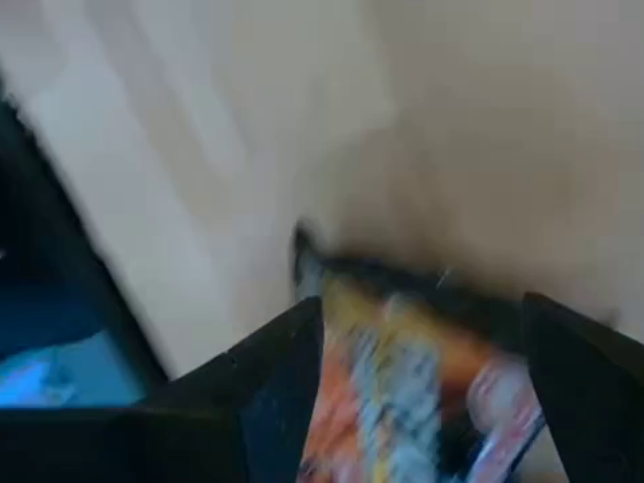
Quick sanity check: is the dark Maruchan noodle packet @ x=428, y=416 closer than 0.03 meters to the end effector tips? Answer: No
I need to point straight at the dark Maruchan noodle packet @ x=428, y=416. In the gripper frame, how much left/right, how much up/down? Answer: 0.006 meters to the right, 0.053 meters down
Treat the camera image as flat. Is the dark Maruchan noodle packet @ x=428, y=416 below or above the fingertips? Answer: Below
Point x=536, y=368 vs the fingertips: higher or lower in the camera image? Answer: Lower
